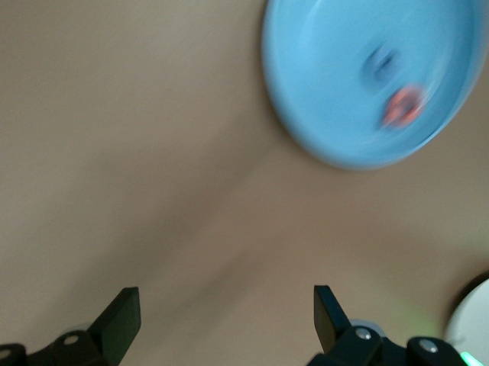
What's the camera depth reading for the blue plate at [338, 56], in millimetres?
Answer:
251
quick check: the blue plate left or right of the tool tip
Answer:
right
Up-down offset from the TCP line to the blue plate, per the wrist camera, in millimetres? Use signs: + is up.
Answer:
+158
